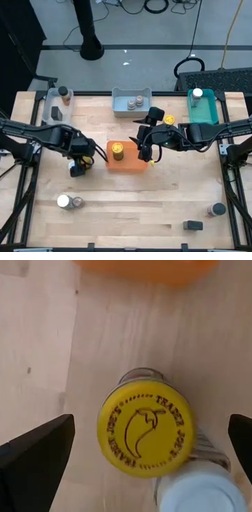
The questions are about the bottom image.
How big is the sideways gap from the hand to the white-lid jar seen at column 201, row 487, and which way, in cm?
Right 2.6 cm.
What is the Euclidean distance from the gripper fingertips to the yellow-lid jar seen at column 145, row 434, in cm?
Roughly 0.5 cm.
